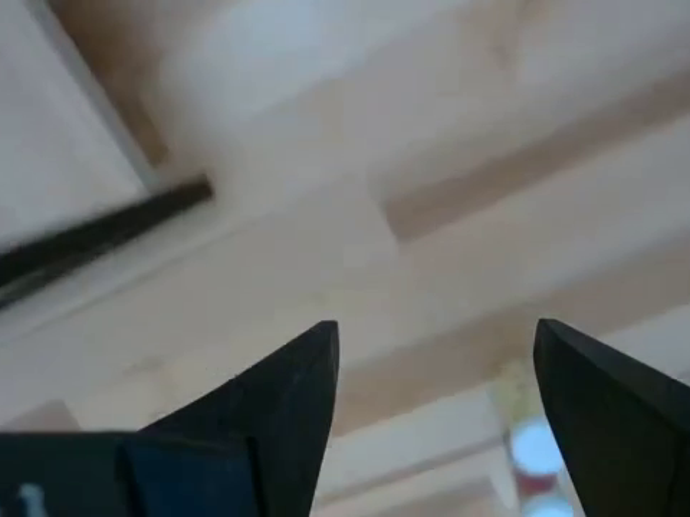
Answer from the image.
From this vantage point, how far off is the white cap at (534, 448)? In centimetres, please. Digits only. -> 18.8
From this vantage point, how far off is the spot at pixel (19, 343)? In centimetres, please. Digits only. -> 28.9
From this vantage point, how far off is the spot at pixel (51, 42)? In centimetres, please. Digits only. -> 18.6
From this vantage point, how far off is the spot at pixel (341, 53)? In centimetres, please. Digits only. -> 20.7
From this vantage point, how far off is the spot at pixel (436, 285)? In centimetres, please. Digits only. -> 23.5
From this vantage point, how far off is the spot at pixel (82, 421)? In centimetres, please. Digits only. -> 30.1
